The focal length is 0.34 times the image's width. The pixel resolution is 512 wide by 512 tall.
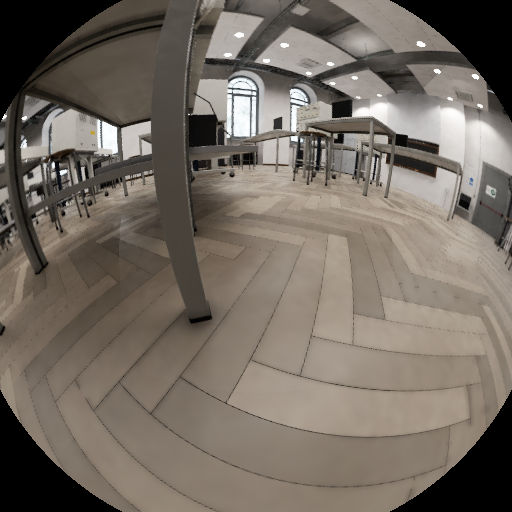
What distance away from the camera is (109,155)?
8.720 ft

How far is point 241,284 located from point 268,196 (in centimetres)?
87.4

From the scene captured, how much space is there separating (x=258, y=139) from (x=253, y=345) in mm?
5316

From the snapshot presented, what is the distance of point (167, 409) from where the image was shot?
141 millimetres

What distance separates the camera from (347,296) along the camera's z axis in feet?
1.080

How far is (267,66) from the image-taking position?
4200mm

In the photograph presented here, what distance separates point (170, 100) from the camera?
4.39 inches

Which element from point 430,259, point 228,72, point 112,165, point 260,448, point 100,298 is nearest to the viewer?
point 260,448

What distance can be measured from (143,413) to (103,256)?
545 mm

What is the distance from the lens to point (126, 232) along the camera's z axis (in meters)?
0.618

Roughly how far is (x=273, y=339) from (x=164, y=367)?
175 millimetres

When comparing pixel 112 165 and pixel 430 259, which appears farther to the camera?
pixel 430 259

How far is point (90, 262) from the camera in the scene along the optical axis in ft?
1.353

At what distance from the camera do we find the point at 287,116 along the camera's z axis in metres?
5.825

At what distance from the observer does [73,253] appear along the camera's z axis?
461 mm

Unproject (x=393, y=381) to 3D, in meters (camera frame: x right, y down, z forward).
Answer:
(0.211, 0.193, 0.157)

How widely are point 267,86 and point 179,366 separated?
8596 mm

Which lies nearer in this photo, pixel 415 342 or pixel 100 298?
pixel 415 342

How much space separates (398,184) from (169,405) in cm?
797.9

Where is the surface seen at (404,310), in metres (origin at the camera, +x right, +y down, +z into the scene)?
(0.331, 0.122, 0.275)

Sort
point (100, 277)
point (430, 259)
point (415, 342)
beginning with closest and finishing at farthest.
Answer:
point (415, 342), point (100, 277), point (430, 259)

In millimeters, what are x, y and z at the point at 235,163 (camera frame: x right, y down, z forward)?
(-853, -3850, 6517)

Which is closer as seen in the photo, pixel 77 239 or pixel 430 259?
pixel 430 259
